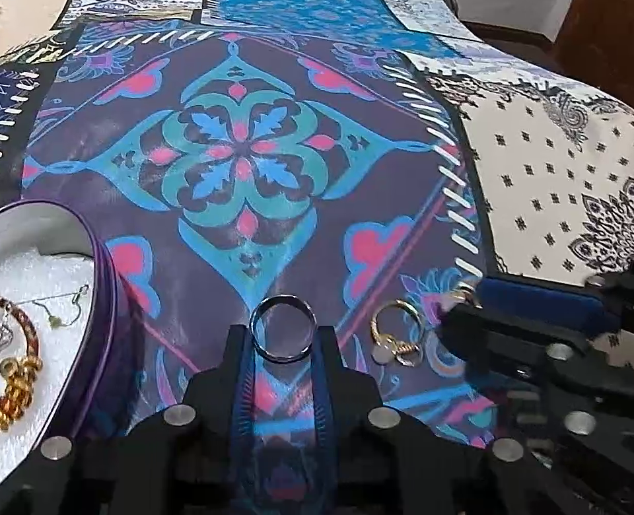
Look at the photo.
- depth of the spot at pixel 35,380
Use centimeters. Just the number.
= 8
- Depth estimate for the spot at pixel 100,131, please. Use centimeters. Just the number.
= 14
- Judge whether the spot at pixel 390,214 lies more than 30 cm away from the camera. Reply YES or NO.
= NO
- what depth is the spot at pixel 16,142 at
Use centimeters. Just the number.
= 13
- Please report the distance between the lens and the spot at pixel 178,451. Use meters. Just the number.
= 0.07
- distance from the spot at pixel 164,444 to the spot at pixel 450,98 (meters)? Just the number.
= 0.20
